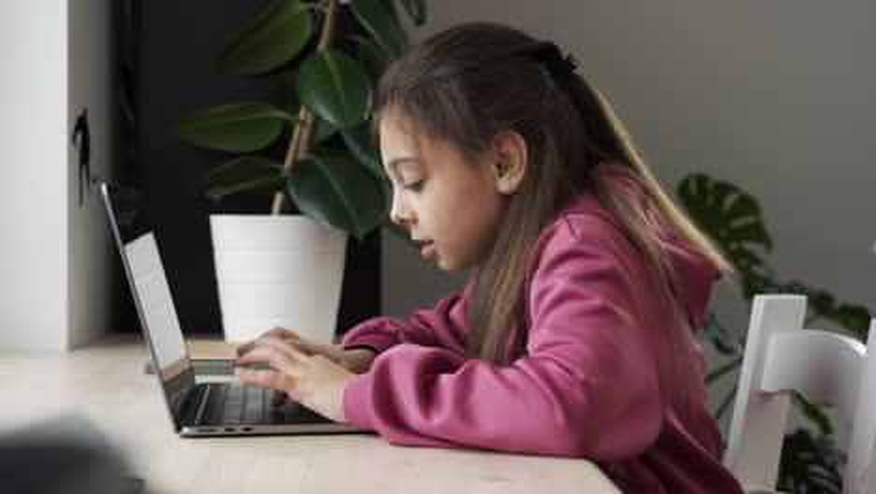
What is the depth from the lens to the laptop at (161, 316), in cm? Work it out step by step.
Edges: (102, 183), (339, 433)
Actual size across the view ≈ 32.7 cm
Apparent size = √((339 - 102)² + (433 - 183)²) = 344 px
Focal length ≈ 1100 px
Depth = focal length · actual size / apparent size = 1100 · 32.7 / 344 = 104.6 cm
